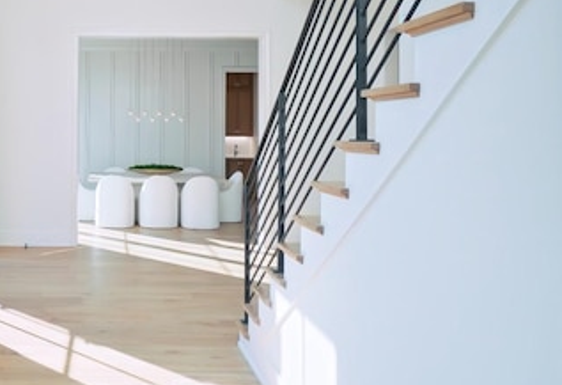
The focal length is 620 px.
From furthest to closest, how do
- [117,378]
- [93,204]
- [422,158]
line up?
[93,204] > [117,378] > [422,158]

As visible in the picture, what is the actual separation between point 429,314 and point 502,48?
68cm

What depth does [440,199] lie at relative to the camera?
1558 mm

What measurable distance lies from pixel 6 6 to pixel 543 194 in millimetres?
5979

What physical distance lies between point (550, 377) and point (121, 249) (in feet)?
17.7

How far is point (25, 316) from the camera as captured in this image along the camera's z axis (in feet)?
13.0

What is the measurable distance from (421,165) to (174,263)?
4.32 metres

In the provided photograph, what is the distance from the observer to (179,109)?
31.8 ft

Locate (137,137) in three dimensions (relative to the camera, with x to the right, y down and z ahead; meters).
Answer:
(-2.29, -0.87, 9.59)

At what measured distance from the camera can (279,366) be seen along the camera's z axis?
2905mm

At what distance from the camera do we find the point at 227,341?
3.74 m

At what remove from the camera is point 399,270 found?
5.78ft

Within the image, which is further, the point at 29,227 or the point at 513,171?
the point at 29,227

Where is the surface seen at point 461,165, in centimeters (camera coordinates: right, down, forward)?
(39, -6, 146)

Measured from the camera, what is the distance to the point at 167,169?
8678 millimetres

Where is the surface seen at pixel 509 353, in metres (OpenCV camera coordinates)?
(0.44, 0.31, 1.35)

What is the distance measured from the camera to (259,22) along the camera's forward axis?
6.27 metres

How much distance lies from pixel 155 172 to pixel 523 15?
765 cm

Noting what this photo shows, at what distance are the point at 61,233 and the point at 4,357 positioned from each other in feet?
10.2

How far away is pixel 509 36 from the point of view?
1.27 m

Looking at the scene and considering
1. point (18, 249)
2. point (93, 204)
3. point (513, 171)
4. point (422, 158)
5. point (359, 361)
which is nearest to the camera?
point (513, 171)

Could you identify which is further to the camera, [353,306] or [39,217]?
[39,217]

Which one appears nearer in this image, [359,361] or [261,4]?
[359,361]
